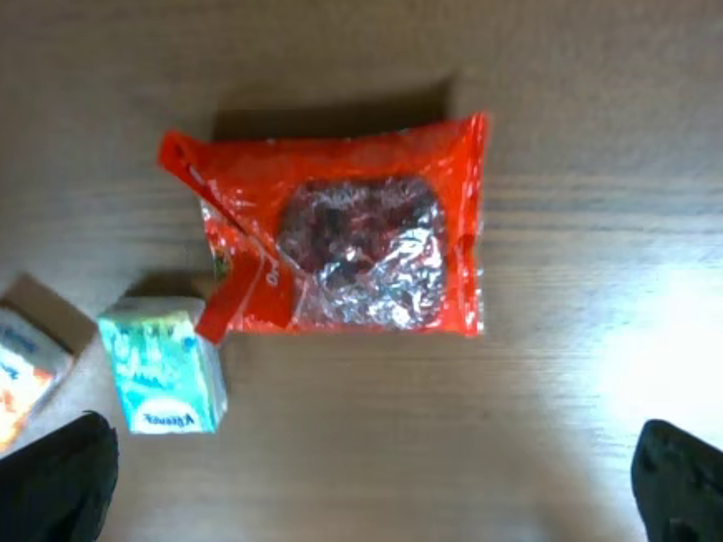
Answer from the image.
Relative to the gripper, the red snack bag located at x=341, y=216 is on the left.
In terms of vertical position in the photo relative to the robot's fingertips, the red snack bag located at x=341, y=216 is further up.
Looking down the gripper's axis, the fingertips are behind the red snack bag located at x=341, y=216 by 145 mm.
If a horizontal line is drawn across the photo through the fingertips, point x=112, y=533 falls below it.
